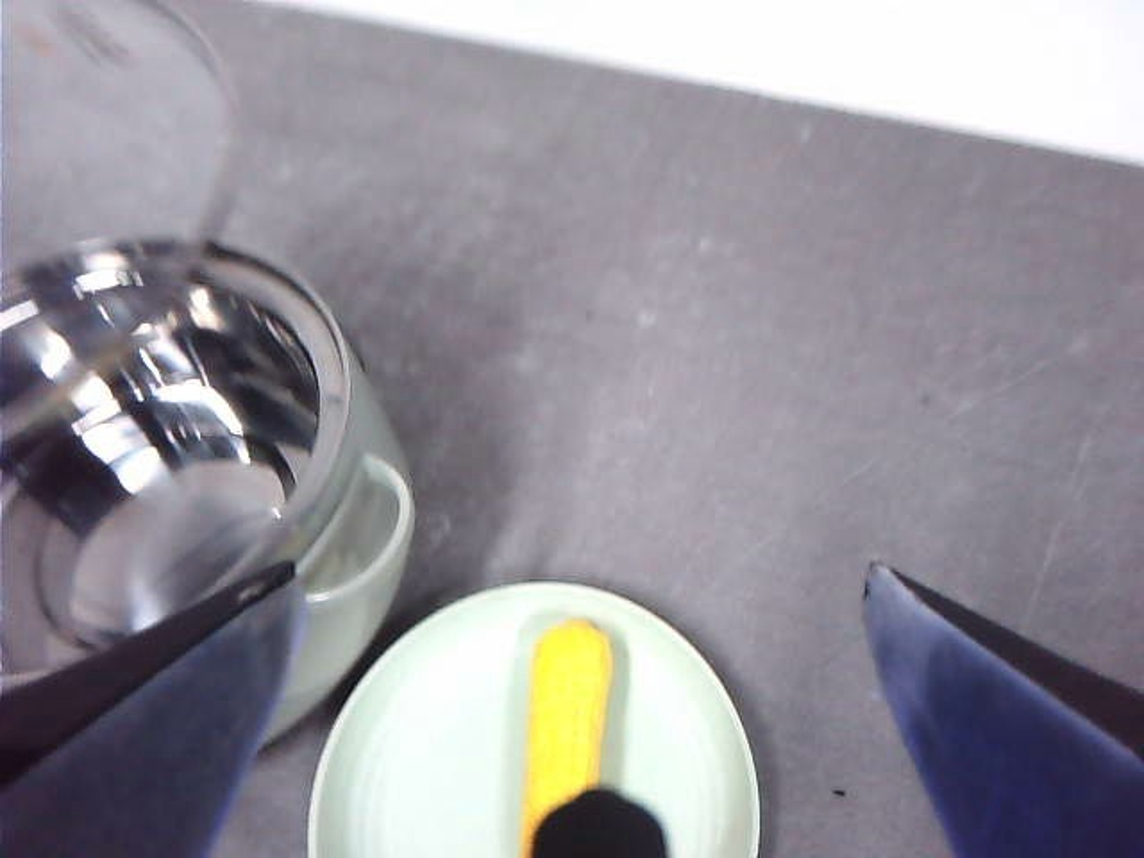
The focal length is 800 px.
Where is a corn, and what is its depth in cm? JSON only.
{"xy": [567, 706], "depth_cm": 36.6}
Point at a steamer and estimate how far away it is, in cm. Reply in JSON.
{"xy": [349, 519], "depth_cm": 33.9}
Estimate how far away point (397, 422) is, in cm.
50.8
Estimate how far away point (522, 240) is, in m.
0.602
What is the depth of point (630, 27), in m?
0.699
